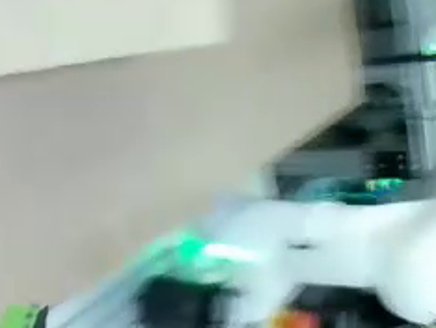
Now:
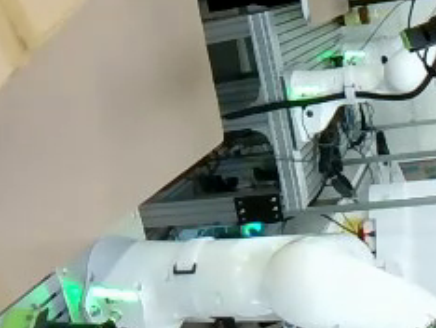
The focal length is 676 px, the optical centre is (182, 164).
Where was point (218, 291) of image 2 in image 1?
[333, 257]
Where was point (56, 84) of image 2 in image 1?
hidden
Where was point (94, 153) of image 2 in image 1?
[217, 112]
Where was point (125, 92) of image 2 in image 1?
[256, 48]
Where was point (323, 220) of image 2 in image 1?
out of view
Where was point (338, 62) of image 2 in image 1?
out of view
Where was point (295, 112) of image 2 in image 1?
out of view
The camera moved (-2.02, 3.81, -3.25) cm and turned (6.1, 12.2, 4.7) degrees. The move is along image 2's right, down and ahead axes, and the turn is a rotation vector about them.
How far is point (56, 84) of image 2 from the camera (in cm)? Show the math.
Match in image 1: hidden, so can't triangulate
Estimated depth: about 73.1 cm
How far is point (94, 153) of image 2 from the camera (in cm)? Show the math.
Match in image 1: (217, 112)
Lens distortion: small
Without the rotation = (217, 112) rotated by (-6.1, -12.2, -4.7) degrees = (71, 187)
Disparity in y = 187 - 153 = 34 px
Pixels from centre = 187 - 164 = 23 px
Depth = (focal length * move down - pixels from centre * move ahead) / disparity = (676 * 3.81 - 23 * (-3.25)) / 34 = (2575.56 - (-74.75)) / 34 = 2650.31 / 34 = 78.0 cm
